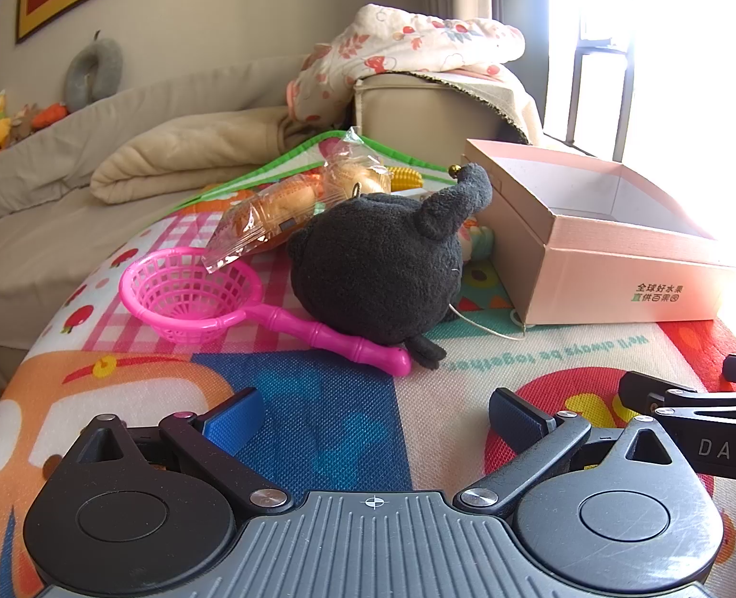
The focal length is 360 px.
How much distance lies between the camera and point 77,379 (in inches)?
6.02

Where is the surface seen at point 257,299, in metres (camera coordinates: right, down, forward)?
(-0.057, 0.000, 0.180)

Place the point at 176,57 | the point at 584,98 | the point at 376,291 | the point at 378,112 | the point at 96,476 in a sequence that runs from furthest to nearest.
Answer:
the point at 584,98 > the point at 176,57 > the point at 378,112 > the point at 376,291 > the point at 96,476

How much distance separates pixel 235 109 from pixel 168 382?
0.97 meters

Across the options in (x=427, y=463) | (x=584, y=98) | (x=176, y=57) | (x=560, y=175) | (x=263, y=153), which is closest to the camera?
(x=427, y=463)

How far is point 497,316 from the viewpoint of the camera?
20.3 centimetres

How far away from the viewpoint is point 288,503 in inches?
2.34

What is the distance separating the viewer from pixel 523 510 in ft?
0.17

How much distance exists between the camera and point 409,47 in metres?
0.43

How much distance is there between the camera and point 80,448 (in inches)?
2.56

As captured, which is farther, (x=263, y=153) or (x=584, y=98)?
(x=584, y=98)

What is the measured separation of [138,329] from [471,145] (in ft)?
0.99

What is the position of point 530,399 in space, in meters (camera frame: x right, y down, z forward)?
(0.077, 0.047, 0.153)

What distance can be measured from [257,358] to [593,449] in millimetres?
156

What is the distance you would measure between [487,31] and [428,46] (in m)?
0.11

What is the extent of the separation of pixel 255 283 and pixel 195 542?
156 millimetres

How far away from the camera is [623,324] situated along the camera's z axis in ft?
0.63

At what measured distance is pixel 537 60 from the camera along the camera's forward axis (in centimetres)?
80.3

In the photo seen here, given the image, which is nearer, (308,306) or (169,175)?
(308,306)

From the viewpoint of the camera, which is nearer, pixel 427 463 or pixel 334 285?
pixel 427 463

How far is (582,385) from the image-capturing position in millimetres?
157

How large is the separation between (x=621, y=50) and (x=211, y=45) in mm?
2633

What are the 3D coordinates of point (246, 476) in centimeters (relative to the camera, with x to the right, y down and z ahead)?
(-2.6, 3.8, 6.7)
